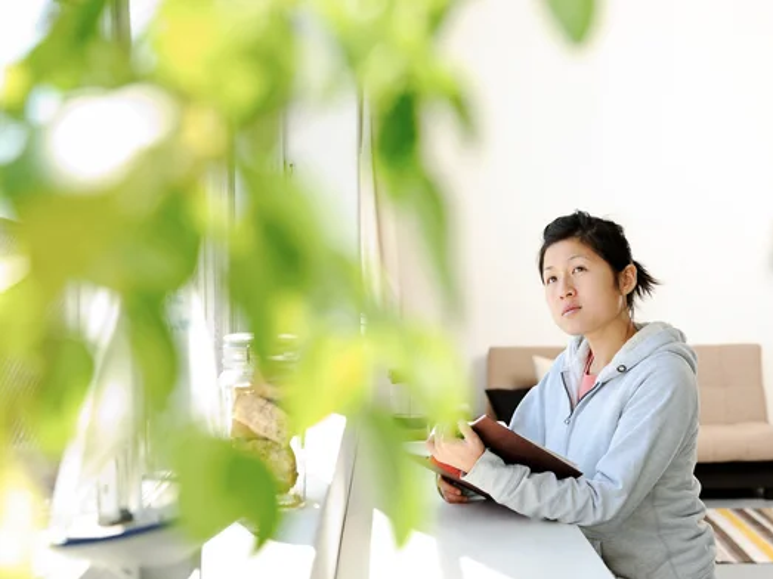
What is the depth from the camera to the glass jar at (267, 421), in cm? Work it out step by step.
Edges: (284, 334), (298, 506)
Physical size across the line of sight ≈ 27.4 cm
Apparent size = √((298 − 284)² + (506 − 334)²) = 173 px
Focal length ≈ 920 px
Distance = focal length × physical size / apparent size = 920 × 27.4 / 173 = 145.7 cm
